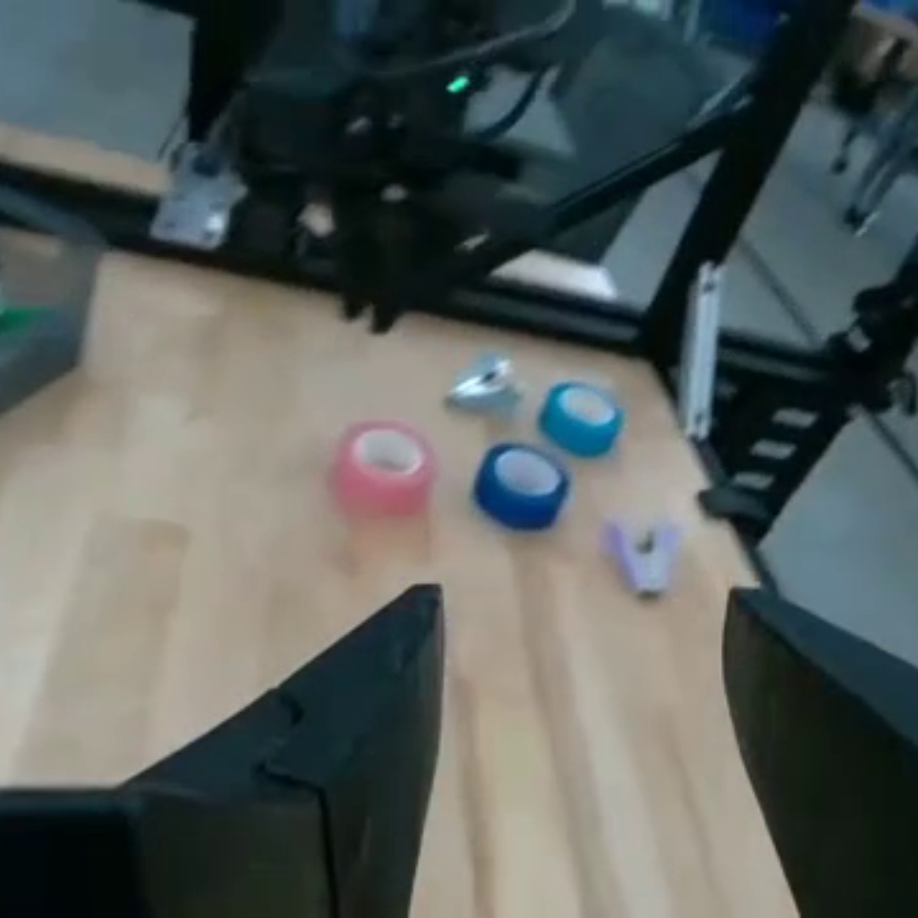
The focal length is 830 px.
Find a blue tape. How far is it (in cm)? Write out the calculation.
Location: (521, 488)
Endpoints: (480, 467), (562, 508)
Apparent size = √((562 - 480)² + (508 - 467)²) = 92 px
Physical size ≈ 5.9 cm
Distance = focal length · physical size / apparent size = 830 · 5.9 / 92 = 53.2 cm
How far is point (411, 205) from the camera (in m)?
0.419
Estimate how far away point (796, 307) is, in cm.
336.4
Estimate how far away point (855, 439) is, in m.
2.770
